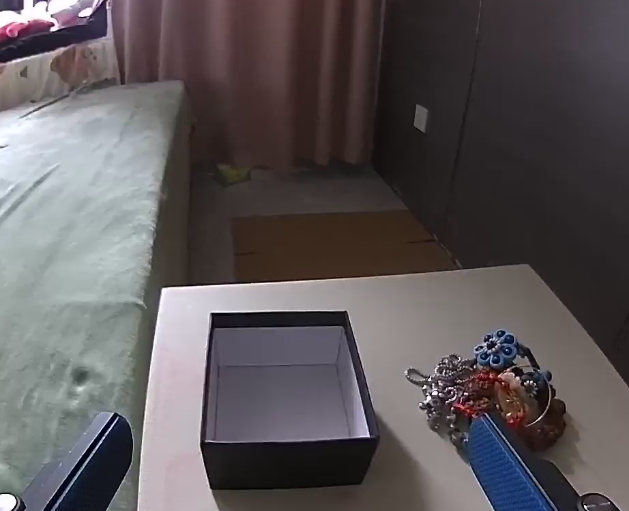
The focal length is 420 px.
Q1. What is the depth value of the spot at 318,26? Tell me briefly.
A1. Somewhere near 4.8 ft.

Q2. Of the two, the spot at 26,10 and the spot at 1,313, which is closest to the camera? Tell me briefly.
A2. Going with the spot at 1,313.

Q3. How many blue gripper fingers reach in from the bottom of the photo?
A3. two

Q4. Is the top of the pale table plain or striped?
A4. plain

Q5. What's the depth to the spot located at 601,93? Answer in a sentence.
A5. That's 2.1 ft.

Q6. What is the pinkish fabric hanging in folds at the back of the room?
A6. curtain

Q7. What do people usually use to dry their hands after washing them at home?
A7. a towel

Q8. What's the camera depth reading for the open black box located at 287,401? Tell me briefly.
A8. 1.0 ft.

